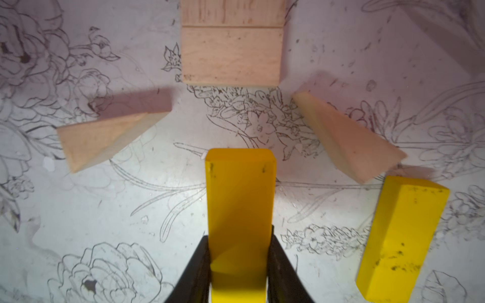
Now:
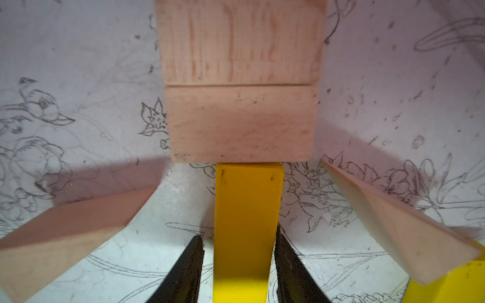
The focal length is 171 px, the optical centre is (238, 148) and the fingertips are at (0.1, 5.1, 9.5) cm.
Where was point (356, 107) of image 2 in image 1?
[319, 54]
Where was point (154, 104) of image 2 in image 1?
[173, 47]
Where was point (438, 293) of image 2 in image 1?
[392, 215]
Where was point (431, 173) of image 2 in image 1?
[384, 114]
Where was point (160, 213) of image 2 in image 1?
[170, 135]
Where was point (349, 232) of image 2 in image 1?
[318, 164]
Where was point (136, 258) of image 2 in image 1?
[150, 173]
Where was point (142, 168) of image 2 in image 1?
[161, 96]
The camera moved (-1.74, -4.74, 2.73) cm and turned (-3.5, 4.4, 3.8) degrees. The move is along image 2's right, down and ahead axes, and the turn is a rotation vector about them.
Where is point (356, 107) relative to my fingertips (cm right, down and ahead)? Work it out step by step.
Match in image 1: (319, 54)
Lens distortion: small, but non-square pixels can throw off triangulation
Estimated depth ~ 8.2 cm
Right of the camera ~ 5.7 cm
Down from the camera ~ -1.8 cm
From the fingertips = (right, down, depth) - fingertips = (5.7, -1.8, 8.2) - (0.1, 5.1, 9.5) = (5.6, -6.9, -1.3) cm
Between the fingers? no
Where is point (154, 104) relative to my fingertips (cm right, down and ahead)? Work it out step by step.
Match in image 1: (173, 47)
Lens distortion: small, but non-square pixels can throw off triangulation
Estimated depth ~ 8.0 cm
Right of the camera = (x - centre x) * depth / focal length = (154 - 238) * 8.0 / 171 = -3.9 cm
Down from the camera = (y - centre y) * depth / focal length = (104 - 148) * 8.0 / 171 = -2.1 cm
From the fingertips = (right, down, depth) - fingertips = (-3.9, -2.1, 8.0) - (0.1, 5.1, 9.5) = (-4.0, -7.2, -1.5) cm
Between the fingers? no
